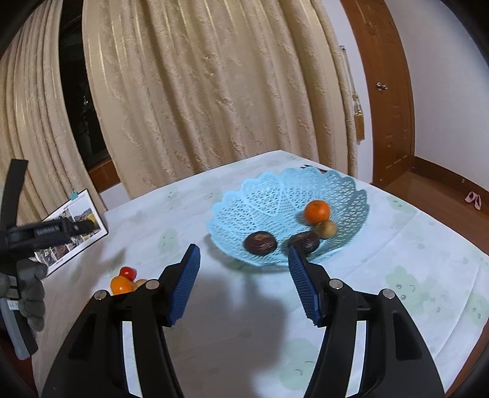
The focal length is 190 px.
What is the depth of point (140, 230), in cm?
39.2
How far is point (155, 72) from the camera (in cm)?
58.9
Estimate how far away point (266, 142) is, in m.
0.88
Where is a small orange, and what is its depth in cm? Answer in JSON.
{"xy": [316, 212], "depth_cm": 24.4}
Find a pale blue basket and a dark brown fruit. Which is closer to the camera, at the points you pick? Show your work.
Pale blue basket: pixel (270, 202), depth ≈ 32.5 cm
Dark brown fruit: pixel (260, 243), depth ≈ 23.0 cm
Depths: 23.0 < 32.5
Answer: dark brown fruit
